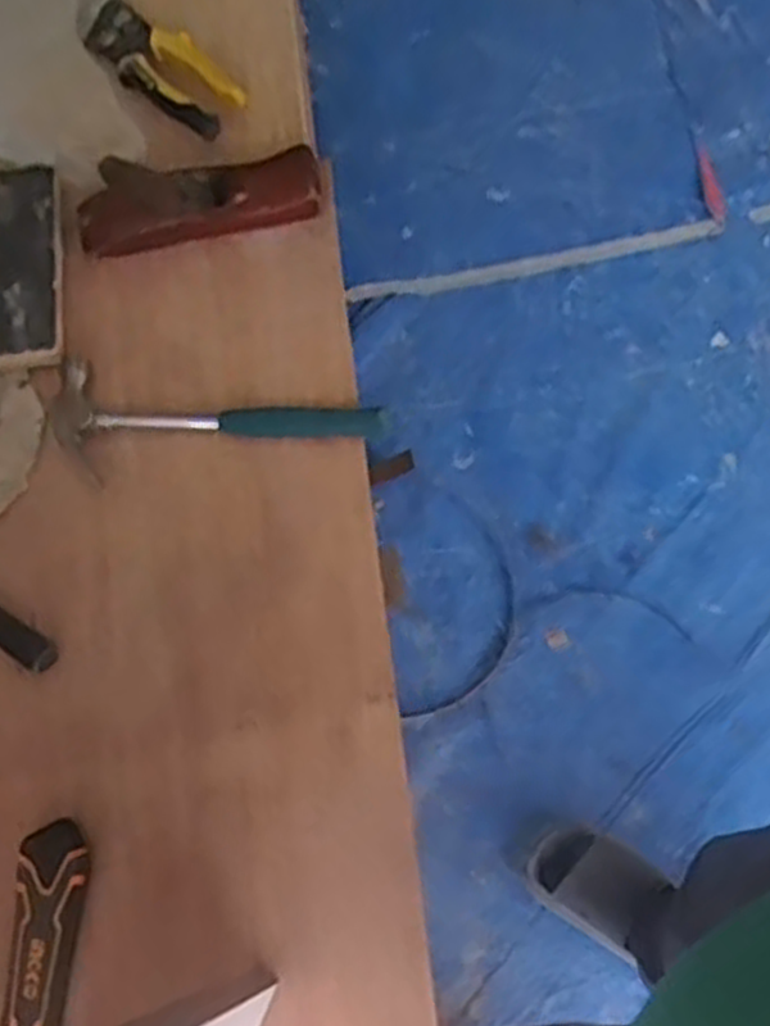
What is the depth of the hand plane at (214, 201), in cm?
77.3
